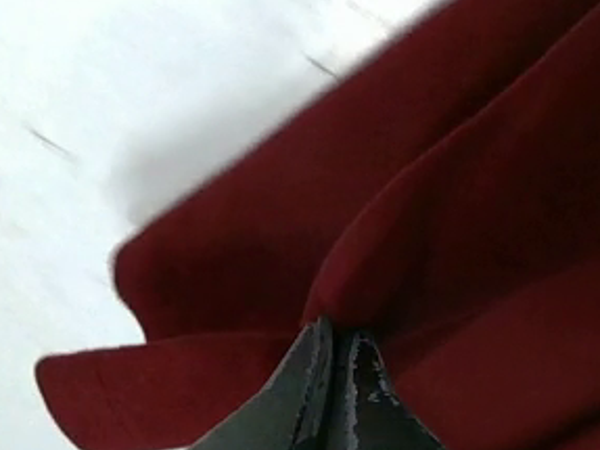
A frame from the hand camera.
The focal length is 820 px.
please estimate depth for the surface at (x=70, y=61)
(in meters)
0.216 m

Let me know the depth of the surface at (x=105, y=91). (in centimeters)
21.7 cm

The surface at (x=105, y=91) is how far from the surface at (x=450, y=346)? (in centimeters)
10.9 cm

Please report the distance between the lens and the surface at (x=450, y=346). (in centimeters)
19.8 cm

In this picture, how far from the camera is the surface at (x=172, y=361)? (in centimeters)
20.2 cm

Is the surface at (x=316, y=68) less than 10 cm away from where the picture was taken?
no

